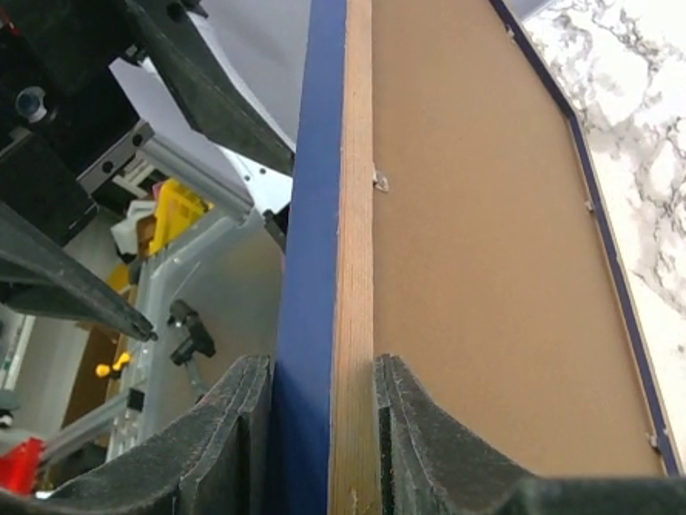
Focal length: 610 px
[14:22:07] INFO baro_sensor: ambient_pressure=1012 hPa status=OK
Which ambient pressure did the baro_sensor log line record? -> It recorded an ambient pressure of 1012 hPa.
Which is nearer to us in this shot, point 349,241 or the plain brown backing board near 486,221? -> point 349,241
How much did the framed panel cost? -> The photo doesn't show what the panel cost, so I can't tell.
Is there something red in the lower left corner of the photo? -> Yes, there is.
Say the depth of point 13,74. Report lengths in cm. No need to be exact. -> 25
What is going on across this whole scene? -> A gripper with dark jaws is holding the edge of a framed panel, with its brown back in view. A marbled black-and-white surface lies to the right. On the left are dark robot-like parts, a metal frame and some yellow and red items in the background.
